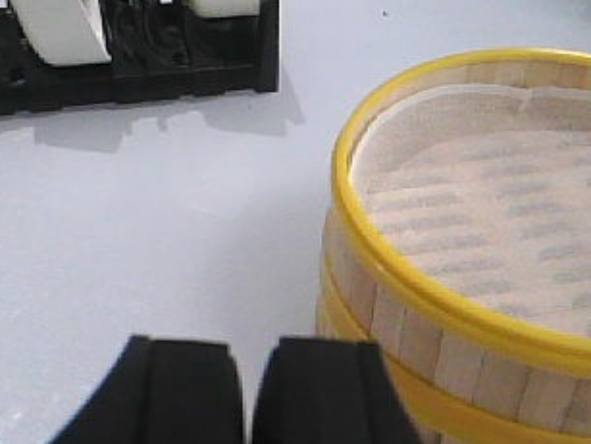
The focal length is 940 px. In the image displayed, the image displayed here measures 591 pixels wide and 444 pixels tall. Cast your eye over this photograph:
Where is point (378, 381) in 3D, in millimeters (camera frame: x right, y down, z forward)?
(9, 18, 105)

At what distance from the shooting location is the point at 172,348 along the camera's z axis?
0.355ft

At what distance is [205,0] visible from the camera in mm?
670

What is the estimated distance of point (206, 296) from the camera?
21.51 inches

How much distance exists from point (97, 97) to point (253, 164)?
0.13 m

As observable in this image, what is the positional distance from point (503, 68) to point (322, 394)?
1.454 ft

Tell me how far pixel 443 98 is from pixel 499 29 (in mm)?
310

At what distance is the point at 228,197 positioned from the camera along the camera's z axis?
616 mm

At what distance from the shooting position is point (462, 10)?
81.7 centimetres

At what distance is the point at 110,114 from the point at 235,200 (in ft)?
0.44

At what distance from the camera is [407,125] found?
0.50 m

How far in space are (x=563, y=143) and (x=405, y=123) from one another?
8.8 centimetres

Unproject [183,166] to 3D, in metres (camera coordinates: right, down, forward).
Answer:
(-0.076, -0.038, 0.638)

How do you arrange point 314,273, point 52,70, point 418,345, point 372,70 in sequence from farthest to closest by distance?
point 372,70
point 52,70
point 314,273
point 418,345

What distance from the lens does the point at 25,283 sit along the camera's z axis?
21.58 inches

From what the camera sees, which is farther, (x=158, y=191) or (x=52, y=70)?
(x=52, y=70)

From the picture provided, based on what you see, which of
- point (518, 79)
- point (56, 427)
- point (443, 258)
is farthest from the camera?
point (518, 79)

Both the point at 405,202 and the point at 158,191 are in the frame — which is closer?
the point at 405,202

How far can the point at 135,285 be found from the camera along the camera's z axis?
21.72 inches

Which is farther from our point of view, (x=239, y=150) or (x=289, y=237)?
(x=239, y=150)

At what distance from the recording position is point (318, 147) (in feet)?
2.17

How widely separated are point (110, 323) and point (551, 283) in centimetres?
24.0

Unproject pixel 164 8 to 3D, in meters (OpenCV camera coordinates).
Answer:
(-0.105, -0.172, 0.750)
